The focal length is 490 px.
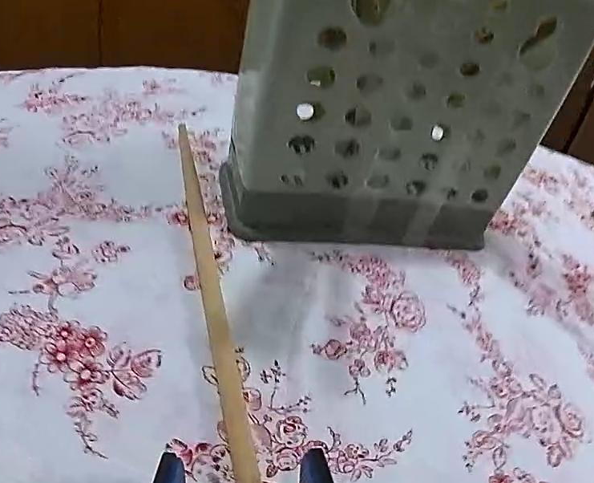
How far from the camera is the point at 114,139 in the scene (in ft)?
0.796

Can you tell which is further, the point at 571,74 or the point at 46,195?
the point at 46,195

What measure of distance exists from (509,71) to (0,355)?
208 mm

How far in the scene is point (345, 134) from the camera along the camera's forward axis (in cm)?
18.3

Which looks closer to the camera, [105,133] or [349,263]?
[349,263]

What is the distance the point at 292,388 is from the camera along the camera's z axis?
0.503ft

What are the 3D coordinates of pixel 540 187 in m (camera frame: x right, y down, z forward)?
(0.175, -0.046, 0.326)

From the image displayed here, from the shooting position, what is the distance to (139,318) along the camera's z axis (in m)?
0.161

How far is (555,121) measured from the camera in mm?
1540

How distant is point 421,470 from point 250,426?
0.185 ft

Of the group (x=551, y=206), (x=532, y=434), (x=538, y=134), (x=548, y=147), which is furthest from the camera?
(x=548, y=147)

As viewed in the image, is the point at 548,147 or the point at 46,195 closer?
the point at 46,195

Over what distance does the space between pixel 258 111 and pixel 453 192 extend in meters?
0.095

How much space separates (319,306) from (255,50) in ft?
0.322

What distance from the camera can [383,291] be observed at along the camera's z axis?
0.197 meters

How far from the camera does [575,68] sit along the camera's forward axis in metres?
0.174

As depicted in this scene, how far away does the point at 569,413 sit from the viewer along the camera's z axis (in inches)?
6.85

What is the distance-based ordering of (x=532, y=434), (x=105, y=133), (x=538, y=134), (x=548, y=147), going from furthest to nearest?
(x=548, y=147), (x=105, y=133), (x=538, y=134), (x=532, y=434)

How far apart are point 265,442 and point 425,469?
0.052 m

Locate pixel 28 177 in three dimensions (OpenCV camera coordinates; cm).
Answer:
(-12.3, -3.5, 20.7)

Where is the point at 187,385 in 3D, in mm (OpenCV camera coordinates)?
(-34, 44, 146)

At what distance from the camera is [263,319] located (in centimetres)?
17.3

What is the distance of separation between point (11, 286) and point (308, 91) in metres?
0.126
